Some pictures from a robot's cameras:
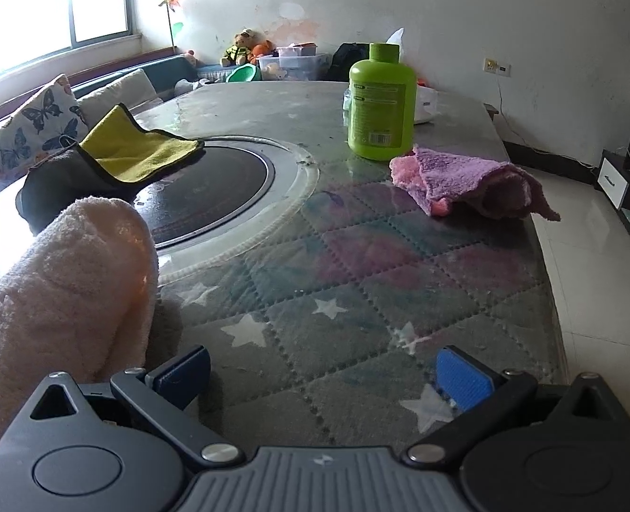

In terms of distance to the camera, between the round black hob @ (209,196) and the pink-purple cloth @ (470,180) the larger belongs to the round black hob.
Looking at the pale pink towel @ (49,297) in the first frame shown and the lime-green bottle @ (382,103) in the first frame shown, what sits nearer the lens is the pale pink towel.
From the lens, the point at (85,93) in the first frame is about 166.8 cm away.
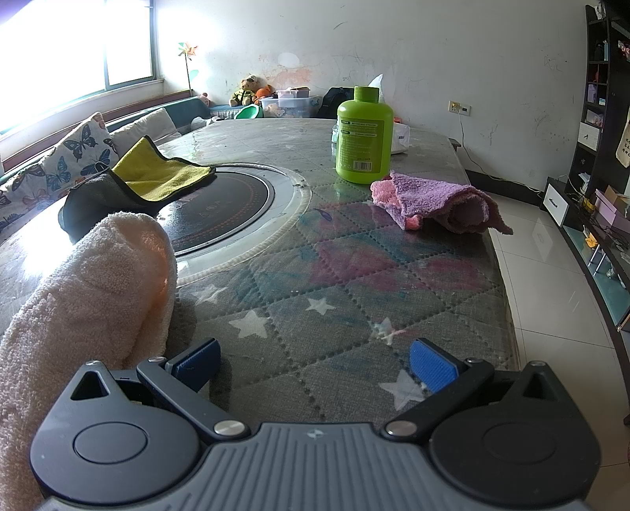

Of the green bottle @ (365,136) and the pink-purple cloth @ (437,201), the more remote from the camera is the green bottle.
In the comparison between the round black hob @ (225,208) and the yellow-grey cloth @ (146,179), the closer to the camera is the round black hob.
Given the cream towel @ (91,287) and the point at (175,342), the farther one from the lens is the point at (175,342).
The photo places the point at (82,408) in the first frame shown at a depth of 6.2 cm.
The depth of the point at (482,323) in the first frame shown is 17.1 cm.
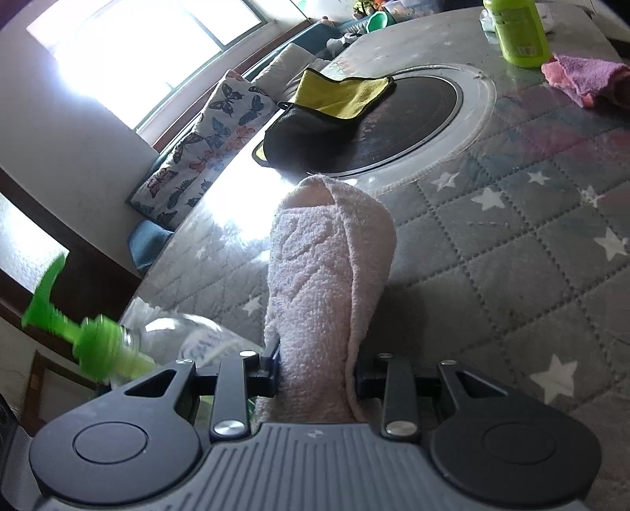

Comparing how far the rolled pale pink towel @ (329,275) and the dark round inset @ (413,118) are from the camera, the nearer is the rolled pale pink towel.
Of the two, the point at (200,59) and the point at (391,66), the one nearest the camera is the point at (391,66).
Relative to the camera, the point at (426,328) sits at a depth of 15.9 cm.
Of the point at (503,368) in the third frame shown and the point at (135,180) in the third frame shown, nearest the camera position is the point at (503,368) in the third frame shown.
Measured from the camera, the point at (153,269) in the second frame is 16.5 cm away.
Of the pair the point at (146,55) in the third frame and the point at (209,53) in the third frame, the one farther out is the point at (209,53) in the third frame.
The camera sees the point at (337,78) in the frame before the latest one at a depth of 201.7 cm.
